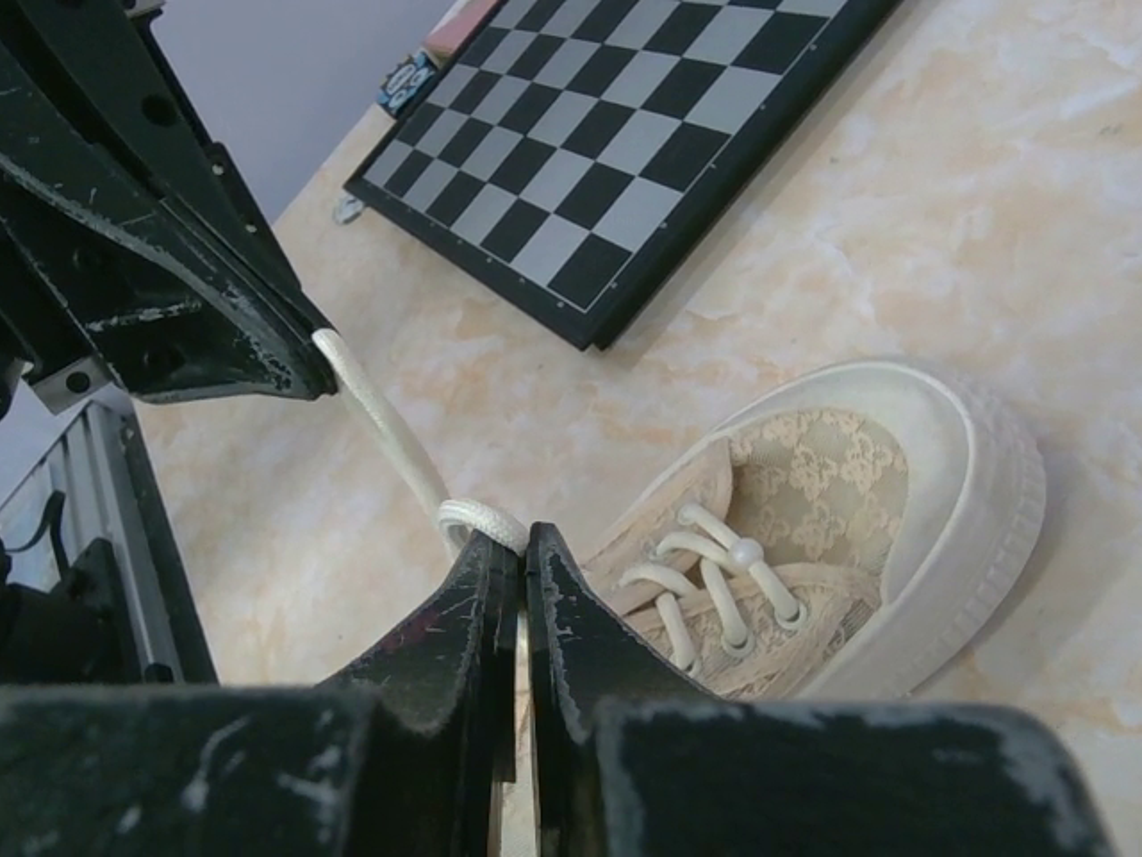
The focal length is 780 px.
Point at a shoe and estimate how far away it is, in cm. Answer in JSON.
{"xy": [807, 563], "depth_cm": 21.3}
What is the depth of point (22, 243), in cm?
18.7
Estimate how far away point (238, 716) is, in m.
0.033
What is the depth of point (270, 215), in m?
0.716
